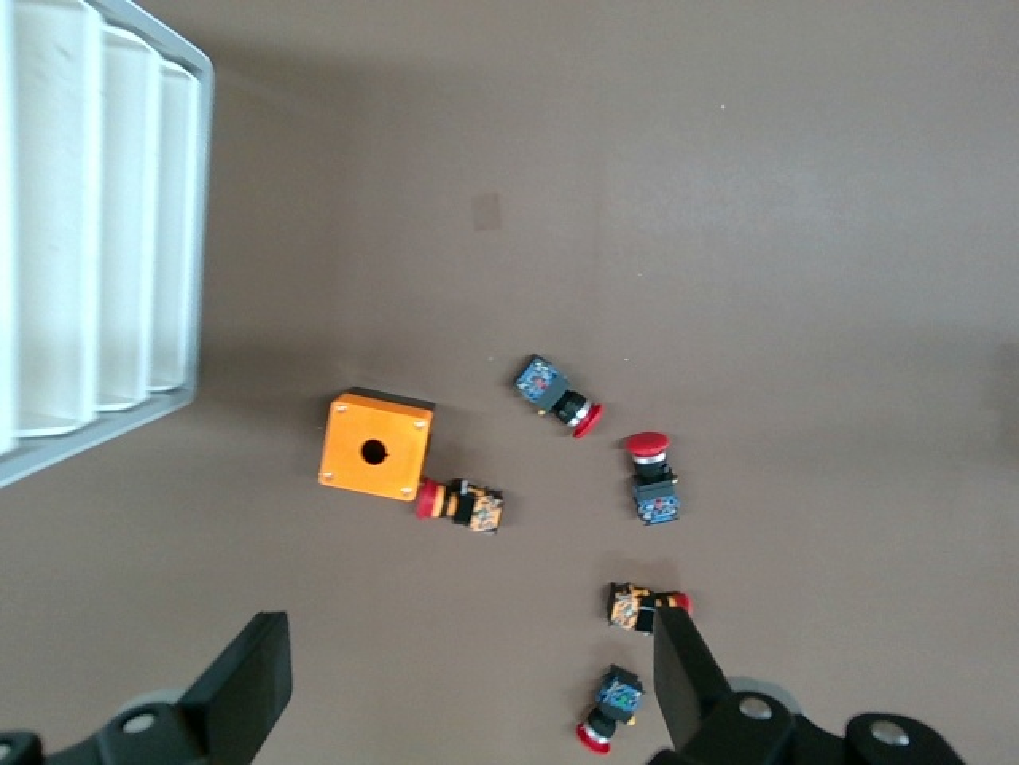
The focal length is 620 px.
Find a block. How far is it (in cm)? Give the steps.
Position in the image: (376, 431)
Endpoints: (327, 433), (426, 453)
Apparent size = √((426 − 327)² + (453 − 433)²) = 101 px
Real size ≈ 8.0 cm
Distance from the camera = focal length × real size / apparent size = 620 × 8.0 / 101 = 49.1 cm
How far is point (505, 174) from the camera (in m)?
0.515
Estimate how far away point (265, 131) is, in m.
0.502
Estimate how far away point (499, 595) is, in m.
0.592
